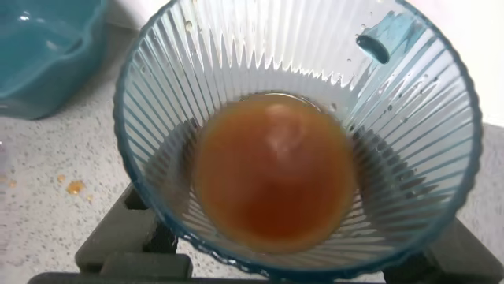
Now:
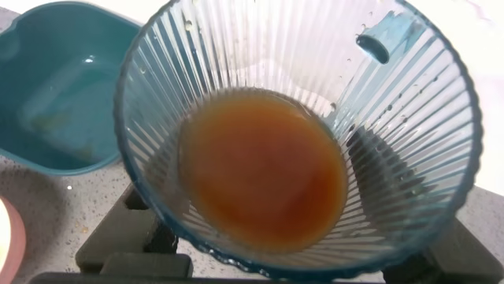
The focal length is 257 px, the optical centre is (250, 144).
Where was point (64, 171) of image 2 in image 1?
out of view
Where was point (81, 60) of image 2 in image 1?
[16, 18]
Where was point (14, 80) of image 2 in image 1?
out of view
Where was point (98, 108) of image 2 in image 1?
[34, 63]
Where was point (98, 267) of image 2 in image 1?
on the gripper
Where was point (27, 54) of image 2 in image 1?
out of view
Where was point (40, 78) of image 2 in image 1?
out of view
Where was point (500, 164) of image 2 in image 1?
[484, 82]
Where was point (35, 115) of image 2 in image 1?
out of view
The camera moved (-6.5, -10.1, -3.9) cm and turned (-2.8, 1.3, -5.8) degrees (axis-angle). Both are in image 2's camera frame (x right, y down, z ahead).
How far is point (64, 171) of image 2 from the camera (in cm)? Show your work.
Match in image 1: out of view, so can't triangulate
Depth ≈ 25.2 cm
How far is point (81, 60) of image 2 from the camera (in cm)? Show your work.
Match in image 1: (16, 18)
Lens distortion: small
Without the rotation = (16, 18) rotated by (2.8, -1.3, 5.8) degrees = (14, -26)
Disparity in y = -26 − 60 = -86 px
Pixels from centre = -26 − 144 = -170 px
Depth = (focal length × move down − pixels from centre × move ahead) ÷ disparity = (257 × (-10.1) − (-170) × (-3.9)) ÷ (-86) = (-2595.7 − 663) ÷ (-86) = -3258.7 ÷ (-86) = 37.9 cm
